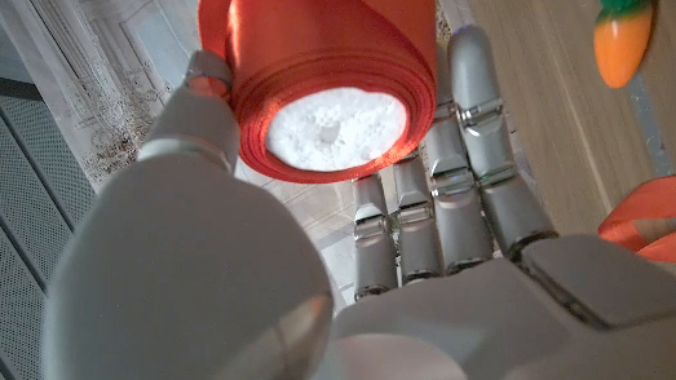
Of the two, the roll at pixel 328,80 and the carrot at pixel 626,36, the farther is the carrot.
